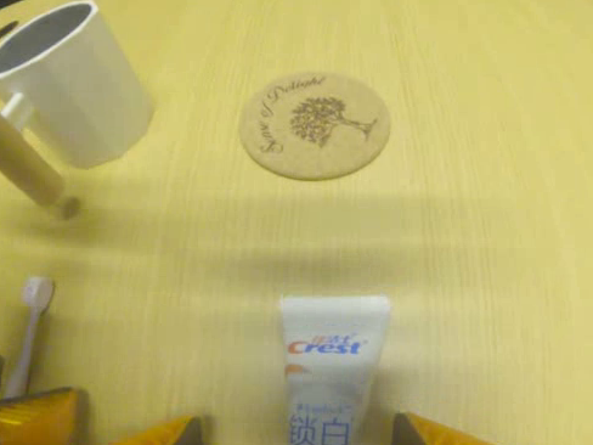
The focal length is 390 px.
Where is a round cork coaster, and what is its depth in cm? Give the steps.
Position in the image: (316, 118)
Opposite edges: (239, 125), (389, 125)
Apparent span = 389 - 239 = 150 px
Real span ≈ 8.9 cm
Depth = focal length · real span / apparent span = 390 · 8.9 / 150 = 23.1 cm
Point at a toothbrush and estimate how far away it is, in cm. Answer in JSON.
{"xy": [40, 285], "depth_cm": 18.3}
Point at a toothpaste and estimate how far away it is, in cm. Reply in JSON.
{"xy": [332, 325], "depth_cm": 16.2}
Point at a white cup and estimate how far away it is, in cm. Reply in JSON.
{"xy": [62, 78], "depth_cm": 14.6}
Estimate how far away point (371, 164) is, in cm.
20.7
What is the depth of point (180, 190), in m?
0.208
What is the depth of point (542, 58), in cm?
24.7
